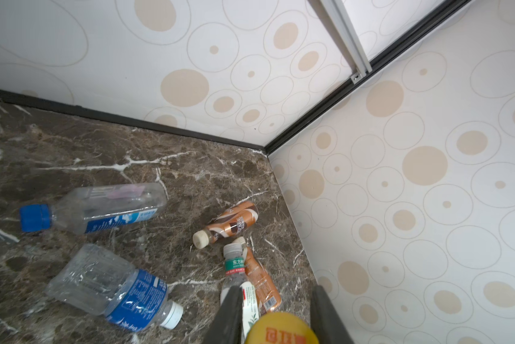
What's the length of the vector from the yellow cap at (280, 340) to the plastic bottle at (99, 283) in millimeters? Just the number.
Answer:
283
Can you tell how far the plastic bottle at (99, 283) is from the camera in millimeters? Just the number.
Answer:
246
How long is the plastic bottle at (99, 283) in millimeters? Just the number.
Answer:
157
